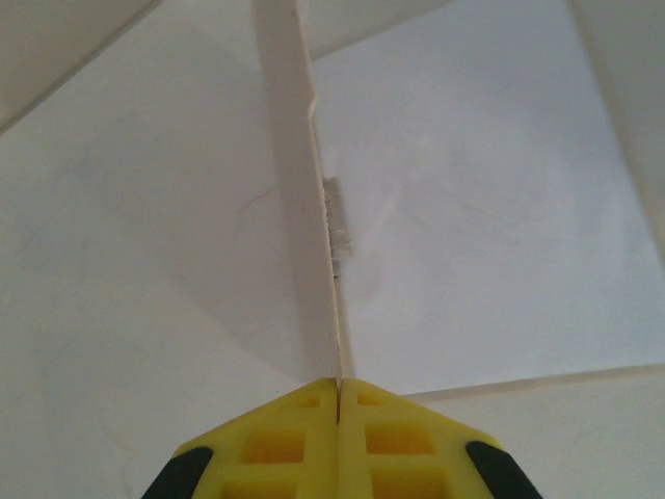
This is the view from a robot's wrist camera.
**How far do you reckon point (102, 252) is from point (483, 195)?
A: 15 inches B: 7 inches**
A

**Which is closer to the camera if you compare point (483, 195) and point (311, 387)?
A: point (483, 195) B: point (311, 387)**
B

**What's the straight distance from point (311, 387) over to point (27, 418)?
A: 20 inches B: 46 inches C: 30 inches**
A

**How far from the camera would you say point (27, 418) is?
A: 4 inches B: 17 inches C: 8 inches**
B

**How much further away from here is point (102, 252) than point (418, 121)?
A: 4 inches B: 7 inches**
A

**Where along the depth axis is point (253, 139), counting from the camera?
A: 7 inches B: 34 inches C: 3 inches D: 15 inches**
D

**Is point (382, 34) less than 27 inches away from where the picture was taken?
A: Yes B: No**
A

